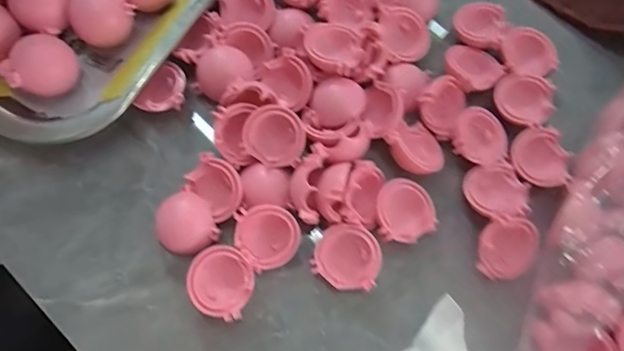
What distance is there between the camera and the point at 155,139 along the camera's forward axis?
0.225m

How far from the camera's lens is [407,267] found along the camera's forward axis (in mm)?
216

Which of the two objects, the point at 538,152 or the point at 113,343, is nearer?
the point at 113,343

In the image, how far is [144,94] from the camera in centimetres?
21.3

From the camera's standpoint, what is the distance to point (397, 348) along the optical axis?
203 mm

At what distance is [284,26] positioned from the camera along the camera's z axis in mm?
235

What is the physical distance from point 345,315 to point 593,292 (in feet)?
0.360

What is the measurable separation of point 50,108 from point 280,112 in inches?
4.56

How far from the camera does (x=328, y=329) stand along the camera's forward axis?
0.205 meters

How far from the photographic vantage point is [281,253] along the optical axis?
0.204 metres

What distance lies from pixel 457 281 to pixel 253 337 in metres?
0.102

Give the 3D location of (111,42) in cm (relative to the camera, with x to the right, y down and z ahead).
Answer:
(-10.6, -7.0, 22.9)

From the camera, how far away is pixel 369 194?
21.5 cm

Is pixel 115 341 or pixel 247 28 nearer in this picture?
pixel 115 341

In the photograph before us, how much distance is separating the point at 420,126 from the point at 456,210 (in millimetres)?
48

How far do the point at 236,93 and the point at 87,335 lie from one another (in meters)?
0.130

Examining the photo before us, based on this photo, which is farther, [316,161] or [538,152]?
[538,152]

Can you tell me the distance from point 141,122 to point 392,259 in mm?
146

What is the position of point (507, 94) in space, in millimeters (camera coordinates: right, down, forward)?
(105, -44, 233)

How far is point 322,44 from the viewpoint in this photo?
0.225m

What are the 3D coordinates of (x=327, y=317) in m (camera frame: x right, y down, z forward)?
(0.007, 0.068, 0.206)
